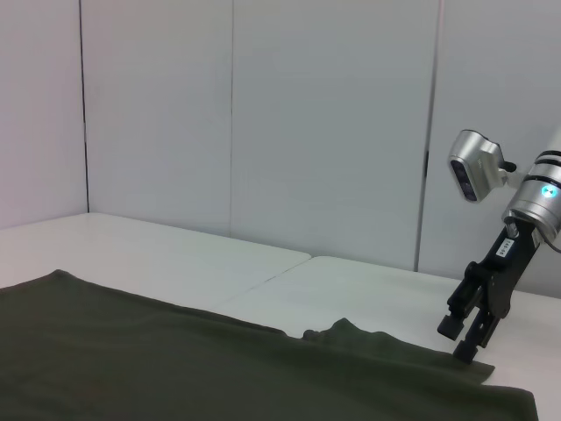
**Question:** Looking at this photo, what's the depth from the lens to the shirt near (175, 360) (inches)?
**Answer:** 21.8 inches

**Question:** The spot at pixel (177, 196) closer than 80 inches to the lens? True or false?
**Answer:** true

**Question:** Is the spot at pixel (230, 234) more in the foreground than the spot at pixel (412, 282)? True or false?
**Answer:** false

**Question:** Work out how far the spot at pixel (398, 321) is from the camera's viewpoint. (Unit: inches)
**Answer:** 27.0 inches

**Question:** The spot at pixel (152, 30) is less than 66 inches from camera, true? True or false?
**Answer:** true

